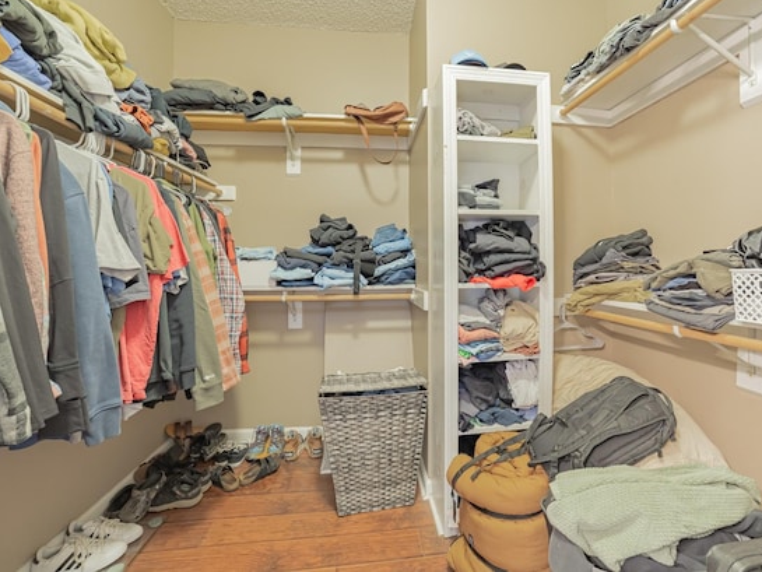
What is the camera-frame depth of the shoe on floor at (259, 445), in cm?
199.0
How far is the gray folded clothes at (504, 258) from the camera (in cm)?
136.6
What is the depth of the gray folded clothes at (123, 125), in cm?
112.5
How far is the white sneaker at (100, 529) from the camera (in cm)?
131.8
